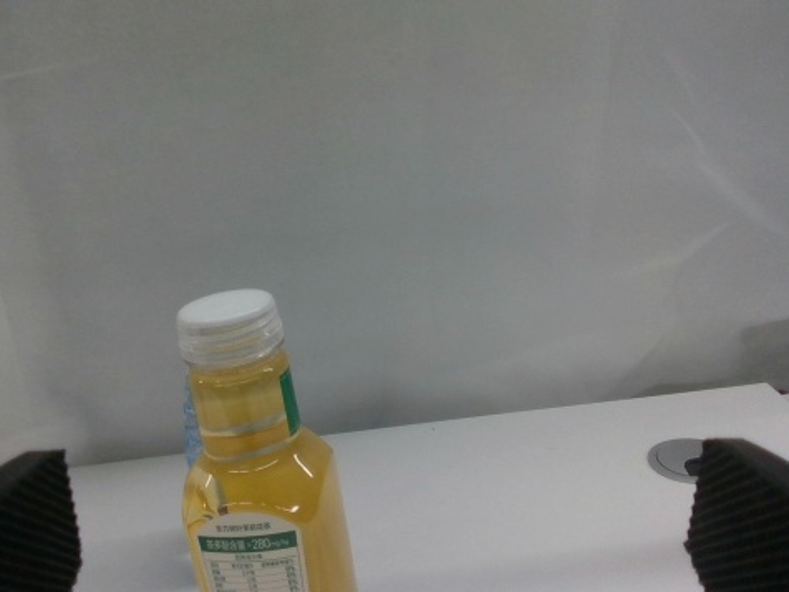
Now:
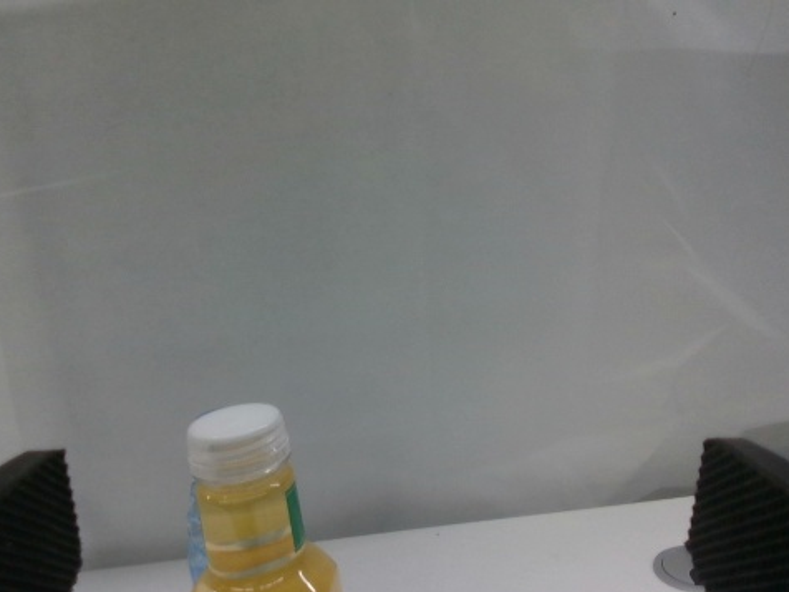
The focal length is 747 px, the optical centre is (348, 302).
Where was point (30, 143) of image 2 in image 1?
[6, 24]
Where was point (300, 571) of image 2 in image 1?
[295, 454]
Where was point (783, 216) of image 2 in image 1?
out of view
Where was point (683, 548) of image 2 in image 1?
[678, 441]
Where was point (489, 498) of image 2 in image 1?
[485, 395]
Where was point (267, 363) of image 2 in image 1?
[262, 260]
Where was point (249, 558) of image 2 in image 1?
[244, 442]
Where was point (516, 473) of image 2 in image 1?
[513, 370]
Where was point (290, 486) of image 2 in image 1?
[284, 372]
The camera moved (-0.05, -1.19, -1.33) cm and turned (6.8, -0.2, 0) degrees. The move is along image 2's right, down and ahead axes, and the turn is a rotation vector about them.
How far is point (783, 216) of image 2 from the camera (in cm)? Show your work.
Same point in image 1: out of view, so can't triangulate
Depth by eye ≈ 60.4 cm
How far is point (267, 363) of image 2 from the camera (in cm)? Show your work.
Same point in image 1: (262, 260)
Lens distortion: small
With the camera's turn undone = (262, 260) rotated by (-6.8, 0.2, 0) degrees = (265, 349)
Shift in y = 349 − 363 = -14 px
Pixels from centre = 349 − 302 = 47 px
Depth = (focal length × move down − pixels from centre × move ahead) ÷ shift = (747 × (-1.19) − 47 × (-1.33)) ÷ (-14) = (-888.93 − (-62.51)) ÷ (-14) = -826.42 ÷ (-14) = 59.0 cm
